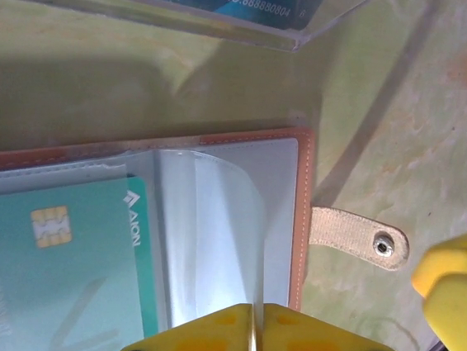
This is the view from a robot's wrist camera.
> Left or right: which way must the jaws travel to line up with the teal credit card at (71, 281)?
Left for the teal credit card at (71, 281).
